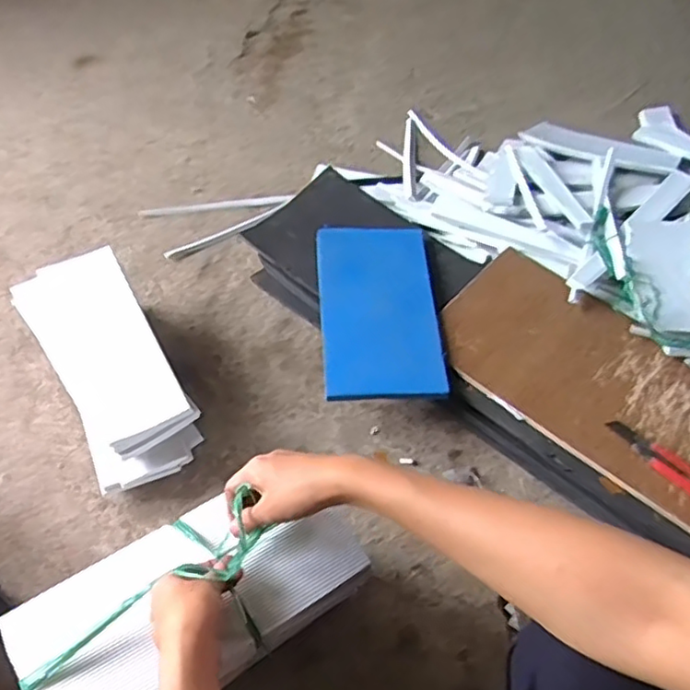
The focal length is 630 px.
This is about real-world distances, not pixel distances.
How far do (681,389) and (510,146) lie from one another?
0.510 m

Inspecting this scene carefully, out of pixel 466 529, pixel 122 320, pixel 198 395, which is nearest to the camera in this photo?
pixel 466 529

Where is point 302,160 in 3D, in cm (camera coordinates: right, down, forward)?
(-7.8, -31.8, 115.3)

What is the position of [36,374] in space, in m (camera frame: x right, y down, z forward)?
(-0.426, 0.042, 0.846)

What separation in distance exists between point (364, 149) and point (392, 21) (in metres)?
0.493

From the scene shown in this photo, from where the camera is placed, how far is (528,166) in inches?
41.99

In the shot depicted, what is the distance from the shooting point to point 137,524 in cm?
73.9

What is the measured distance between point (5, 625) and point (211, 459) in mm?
341

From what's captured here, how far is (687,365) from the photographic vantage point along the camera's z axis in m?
0.843

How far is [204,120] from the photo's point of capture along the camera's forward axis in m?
1.215

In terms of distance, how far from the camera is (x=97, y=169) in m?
1.121

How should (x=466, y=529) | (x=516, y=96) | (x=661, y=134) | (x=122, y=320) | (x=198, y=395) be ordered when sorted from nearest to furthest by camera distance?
(x=466, y=529) → (x=122, y=320) → (x=198, y=395) → (x=661, y=134) → (x=516, y=96)

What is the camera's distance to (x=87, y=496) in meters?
0.748

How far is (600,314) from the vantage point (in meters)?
0.885

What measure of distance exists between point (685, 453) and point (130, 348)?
67.9 centimetres

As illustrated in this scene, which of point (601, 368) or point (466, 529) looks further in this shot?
point (601, 368)

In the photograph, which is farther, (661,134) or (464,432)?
(661,134)

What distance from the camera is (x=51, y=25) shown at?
1436 mm

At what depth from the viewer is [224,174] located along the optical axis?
111.8cm

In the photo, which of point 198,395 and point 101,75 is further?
point 101,75

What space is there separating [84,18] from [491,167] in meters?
0.983

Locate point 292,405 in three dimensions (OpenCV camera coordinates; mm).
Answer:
(-73, 85, 858)

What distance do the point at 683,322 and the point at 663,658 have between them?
624mm
